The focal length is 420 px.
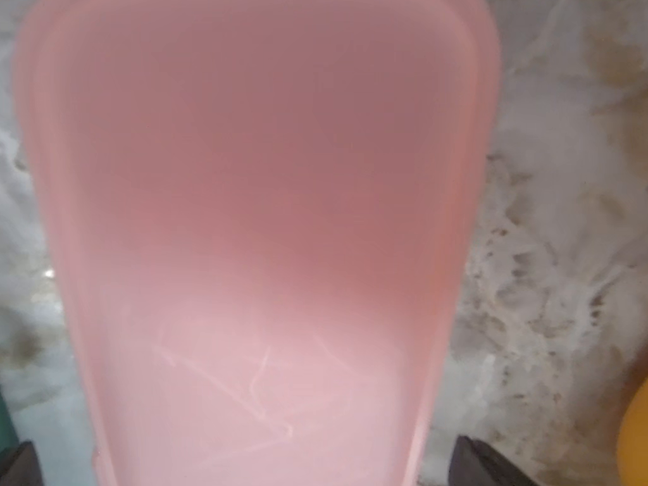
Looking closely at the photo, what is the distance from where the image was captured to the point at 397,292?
0.104 meters

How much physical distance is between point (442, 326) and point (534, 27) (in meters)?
0.062

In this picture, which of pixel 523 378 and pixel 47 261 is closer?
pixel 47 261

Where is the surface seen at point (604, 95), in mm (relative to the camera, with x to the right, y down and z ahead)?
(51, -26, 90)

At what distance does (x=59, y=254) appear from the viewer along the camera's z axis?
85mm

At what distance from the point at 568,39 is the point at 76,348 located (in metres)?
0.119

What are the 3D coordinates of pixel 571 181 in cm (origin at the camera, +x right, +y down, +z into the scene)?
(4.9, -1.2, 9.8)

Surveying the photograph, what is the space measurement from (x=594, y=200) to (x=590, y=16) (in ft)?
0.115

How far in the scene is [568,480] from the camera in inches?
5.75

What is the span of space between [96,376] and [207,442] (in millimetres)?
36

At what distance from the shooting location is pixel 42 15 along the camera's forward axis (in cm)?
6.5

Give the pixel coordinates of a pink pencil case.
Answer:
(257,190)

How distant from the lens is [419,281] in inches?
4.08

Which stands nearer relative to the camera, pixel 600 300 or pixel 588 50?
pixel 588 50

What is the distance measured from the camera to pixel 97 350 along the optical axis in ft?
0.321

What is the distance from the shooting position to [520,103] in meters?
0.088

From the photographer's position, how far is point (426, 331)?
0.111m
